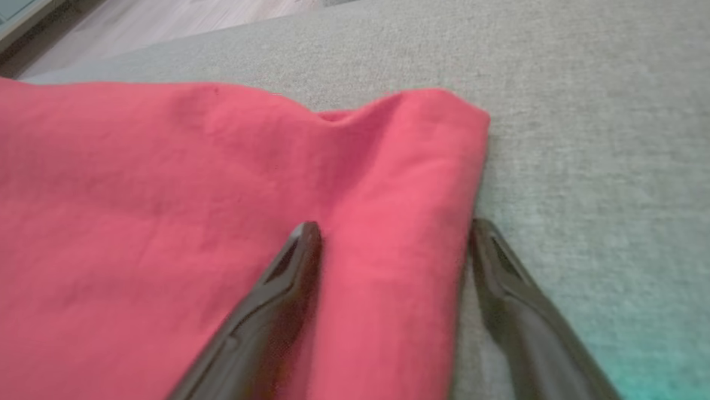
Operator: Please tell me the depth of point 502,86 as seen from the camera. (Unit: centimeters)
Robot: 13.0cm
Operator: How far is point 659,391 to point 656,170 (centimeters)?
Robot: 5.6cm
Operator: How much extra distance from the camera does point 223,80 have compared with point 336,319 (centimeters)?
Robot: 12.9cm
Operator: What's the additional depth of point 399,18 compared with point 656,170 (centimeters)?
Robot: 10.7cm
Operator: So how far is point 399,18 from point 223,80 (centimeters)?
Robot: 10.0cm
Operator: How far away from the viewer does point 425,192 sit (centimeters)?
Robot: 9.0cm
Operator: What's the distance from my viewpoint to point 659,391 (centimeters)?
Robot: 6.4cm
